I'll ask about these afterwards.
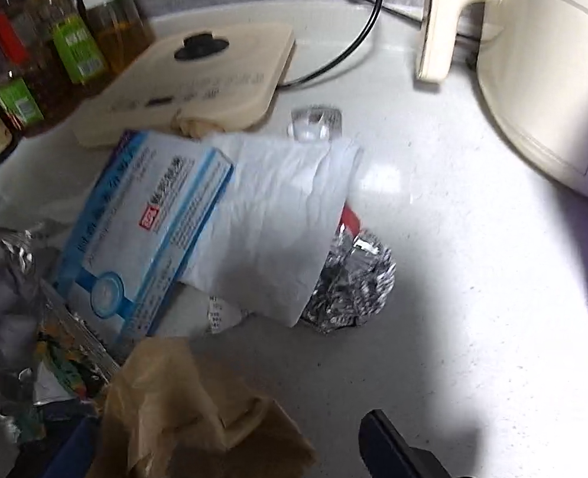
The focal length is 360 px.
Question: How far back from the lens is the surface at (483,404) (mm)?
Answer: 135

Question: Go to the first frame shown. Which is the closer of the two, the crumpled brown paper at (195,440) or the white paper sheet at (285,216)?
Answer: crumpled brown paper

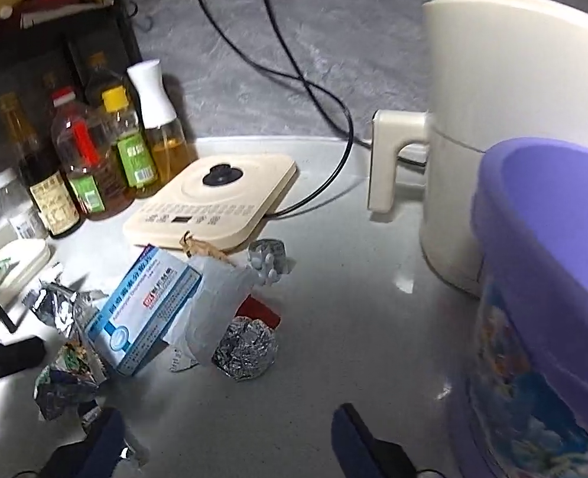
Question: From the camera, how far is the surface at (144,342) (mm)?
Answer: 261

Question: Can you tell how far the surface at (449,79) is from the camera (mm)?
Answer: 230

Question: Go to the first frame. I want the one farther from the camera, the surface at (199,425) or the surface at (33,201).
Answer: surface at (33,201)

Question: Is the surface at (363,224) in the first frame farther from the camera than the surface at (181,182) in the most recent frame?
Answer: Nope.

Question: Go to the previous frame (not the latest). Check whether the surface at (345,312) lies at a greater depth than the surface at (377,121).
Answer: Nope.

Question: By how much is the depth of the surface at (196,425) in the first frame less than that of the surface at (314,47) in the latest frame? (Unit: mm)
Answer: 350

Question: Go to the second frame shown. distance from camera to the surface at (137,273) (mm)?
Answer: 296

